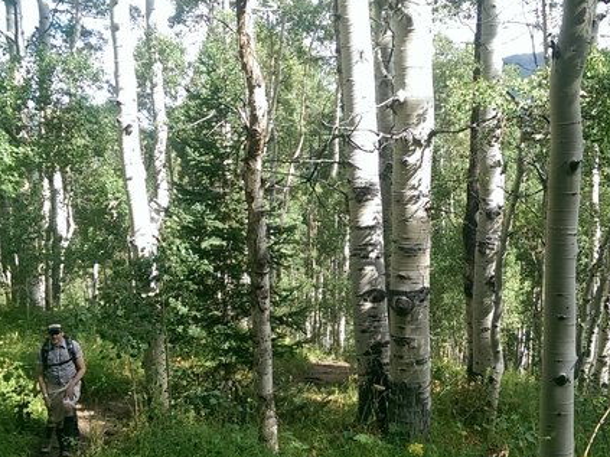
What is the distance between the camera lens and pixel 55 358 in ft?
25.2

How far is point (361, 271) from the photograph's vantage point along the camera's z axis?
6553mm

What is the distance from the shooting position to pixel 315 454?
244 inches

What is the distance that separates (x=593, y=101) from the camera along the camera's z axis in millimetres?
6888

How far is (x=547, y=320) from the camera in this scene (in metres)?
3.00

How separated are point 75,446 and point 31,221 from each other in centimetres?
929

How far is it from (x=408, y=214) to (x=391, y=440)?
7.28 feet

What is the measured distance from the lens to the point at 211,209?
942 centimetres

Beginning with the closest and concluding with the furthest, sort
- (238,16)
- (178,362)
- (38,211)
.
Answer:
1. (238,16)
2. (178,362)
3. (38,211)

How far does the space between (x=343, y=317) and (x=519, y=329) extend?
769cm

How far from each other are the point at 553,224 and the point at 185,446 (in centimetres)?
426

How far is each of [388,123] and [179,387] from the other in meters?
5.99

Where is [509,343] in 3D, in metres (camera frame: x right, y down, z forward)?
(9.36, 5.26, 27.89)

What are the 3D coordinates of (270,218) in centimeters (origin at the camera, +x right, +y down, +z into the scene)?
(-56, -17, 1070)

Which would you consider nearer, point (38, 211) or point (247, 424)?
point (247, 424)

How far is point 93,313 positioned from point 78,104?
28.5 feet

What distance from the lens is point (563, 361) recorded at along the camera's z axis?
2942mm

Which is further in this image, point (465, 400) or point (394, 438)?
point (465, 400)

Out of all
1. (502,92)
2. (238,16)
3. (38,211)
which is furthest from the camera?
(38,211)

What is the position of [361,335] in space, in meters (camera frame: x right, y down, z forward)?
(0.61, 1.13, 6.64)

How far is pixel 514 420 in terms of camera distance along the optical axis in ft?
20.2

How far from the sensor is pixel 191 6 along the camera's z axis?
75.8ft

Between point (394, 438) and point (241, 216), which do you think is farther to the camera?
point (241, 216)
